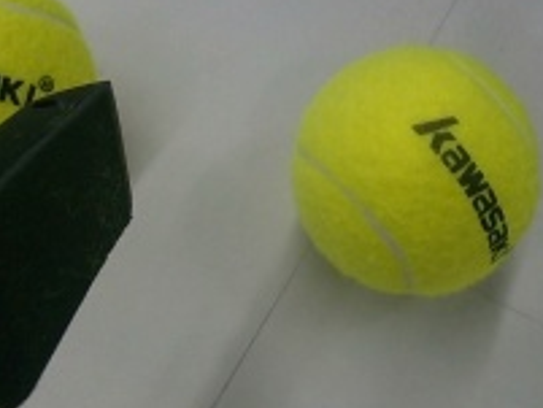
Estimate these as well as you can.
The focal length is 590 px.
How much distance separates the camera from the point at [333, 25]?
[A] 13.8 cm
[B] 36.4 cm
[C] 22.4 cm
C
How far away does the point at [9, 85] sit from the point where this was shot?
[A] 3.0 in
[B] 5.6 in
B
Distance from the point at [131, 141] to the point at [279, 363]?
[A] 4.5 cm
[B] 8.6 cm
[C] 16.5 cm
B
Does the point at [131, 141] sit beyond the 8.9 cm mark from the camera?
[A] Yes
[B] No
A
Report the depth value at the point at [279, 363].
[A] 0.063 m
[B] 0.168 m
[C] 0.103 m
B
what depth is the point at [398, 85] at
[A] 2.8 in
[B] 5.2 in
B
